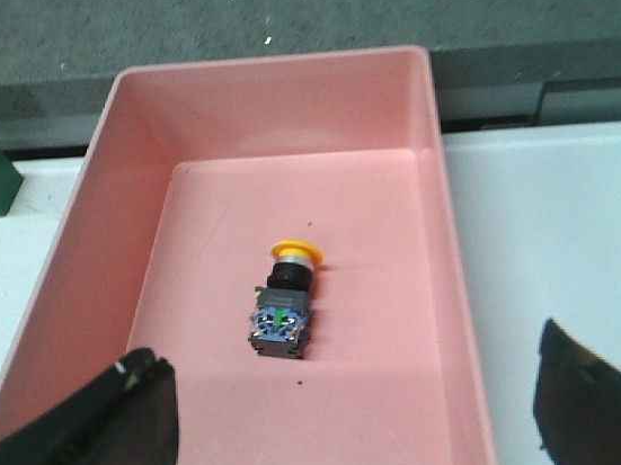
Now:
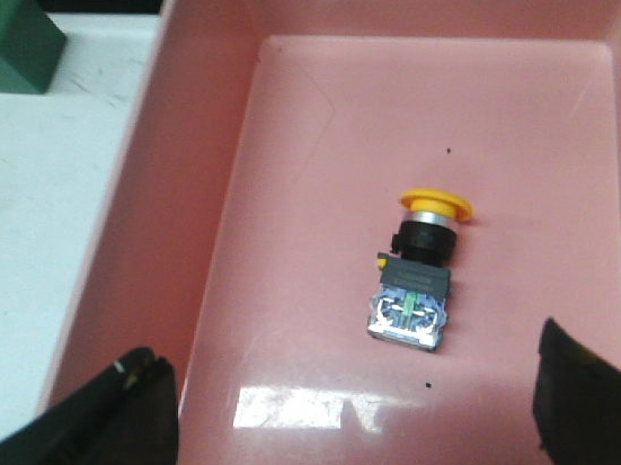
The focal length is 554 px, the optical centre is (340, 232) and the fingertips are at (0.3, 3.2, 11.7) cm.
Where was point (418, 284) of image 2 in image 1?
[283, 302]
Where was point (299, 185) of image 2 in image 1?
[202, 258]
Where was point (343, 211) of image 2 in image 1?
[235, 270]
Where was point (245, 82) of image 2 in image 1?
[160, 194]
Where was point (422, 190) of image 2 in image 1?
[284, 240]
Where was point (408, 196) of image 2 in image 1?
[275, 246]
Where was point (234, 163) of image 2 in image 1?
[153, 250]
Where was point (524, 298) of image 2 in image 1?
[366, 316]
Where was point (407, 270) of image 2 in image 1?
[275, 295]
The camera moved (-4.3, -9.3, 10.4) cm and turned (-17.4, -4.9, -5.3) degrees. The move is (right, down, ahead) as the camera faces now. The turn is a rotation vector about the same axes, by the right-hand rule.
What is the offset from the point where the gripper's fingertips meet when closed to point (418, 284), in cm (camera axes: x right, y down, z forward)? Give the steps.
Match in image 1: (283, 302)
Lens distortion: small
Without the rotation = (283, 302) rotated by (17.4, 4.9, 5.3) degrees = (332, 129)
Disparity in y = 129 - 284 = -155 px
Pixels from centre = 129 - 232 = -103 px
Depth = (focal length · move down - pixels from centre · move ahead) / disparity = (554 · (-9.3) - (-103) · 10.4) / (-155) = (-5152.2 - (-1071.2)) / (-155) = -4081 / (-155) = 26.3 cm
Right of the camera = (x - centre x) · depth / focal length = (418 - 340) · 26.3 / 554 = 3.7 cm
Down from the camera = (y - centre y) · depth / focal length = (284 - 232) · 26.3 / 554 = 2.5 cm
From the fingertips = (right, down, depth) - fingertips = (3.7, 2.5, 26.3) - (0.3, 3.2, 11.7) = (3.4, -0.7, 14.6) cm
Between the fingers? no
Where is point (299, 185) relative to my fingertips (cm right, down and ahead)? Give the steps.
Match in image 1: (202, 258)
Lens distortion: small
Without the rotation = (202, 258) rotated by (17.4, 4.9, 5.3) degrees = (254, 77)
Disparity in y = 77 - 185 = -108 px
Pixels from centre = 77 - 232 = -155 px
Depth = (focal length · move down - pixels from centre · move ahead) / disparity = (554 · (-9.3) - (-155) · 10.4) / (-108) = (-5152.2 - (-1612)) / (-108) = -3540.2 / (-108) = 32.8 cm
Right of the camera = (x - centre x) · depth / focal length = (299 - 340) · 32.8 / 554 = -2.4 cm
Down from the camera = (y - centre y) · depth / focal length = (185 - 232) · 32.8 / 554 = -2.8 cm
From the fingertips = (right, down, depth) - fingertips = (-2.4, -2.8, 32.8) - (0.3, 3.2, 11.7) = (-2.7, -6.0, 21.1) cm
Between the fingers? no
